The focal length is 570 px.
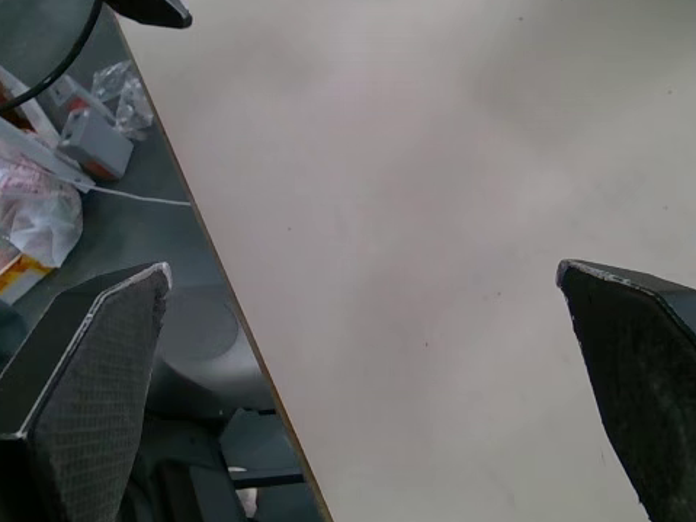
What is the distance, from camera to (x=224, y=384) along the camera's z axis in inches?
13.98

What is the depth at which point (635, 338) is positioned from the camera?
82 millimetres

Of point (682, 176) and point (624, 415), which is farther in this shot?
point (682, 176)

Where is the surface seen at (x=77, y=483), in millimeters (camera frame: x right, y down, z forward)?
(-32, 26, 67)

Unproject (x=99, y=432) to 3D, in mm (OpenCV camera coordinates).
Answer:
(-32, 22, 72)

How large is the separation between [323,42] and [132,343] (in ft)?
0.694

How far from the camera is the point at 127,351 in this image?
8.3cm

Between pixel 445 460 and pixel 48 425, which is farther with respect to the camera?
pixel 445 460

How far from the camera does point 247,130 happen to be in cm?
26.1

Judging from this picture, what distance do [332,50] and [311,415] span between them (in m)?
0.163

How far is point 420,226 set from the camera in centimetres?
19.5

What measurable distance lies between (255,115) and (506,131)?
0.121 m

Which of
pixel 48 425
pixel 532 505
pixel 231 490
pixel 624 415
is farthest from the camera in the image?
pixel 231 490

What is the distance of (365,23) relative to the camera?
25.4 cm

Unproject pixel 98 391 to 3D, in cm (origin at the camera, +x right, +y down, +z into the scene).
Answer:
(-3.2, 1.7, 7.3)

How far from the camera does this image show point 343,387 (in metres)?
0.182

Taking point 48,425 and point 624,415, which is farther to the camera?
point 624,415

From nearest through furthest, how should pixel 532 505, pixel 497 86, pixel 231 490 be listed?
pixel 532 505 → pixel 497 86 → pixel 231 490

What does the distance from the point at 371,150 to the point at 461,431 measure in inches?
4.31

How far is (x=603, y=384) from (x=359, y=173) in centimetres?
13.9

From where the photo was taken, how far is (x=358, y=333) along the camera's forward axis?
0.187 meters

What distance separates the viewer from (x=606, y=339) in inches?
3.59

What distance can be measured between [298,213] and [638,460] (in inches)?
6.31
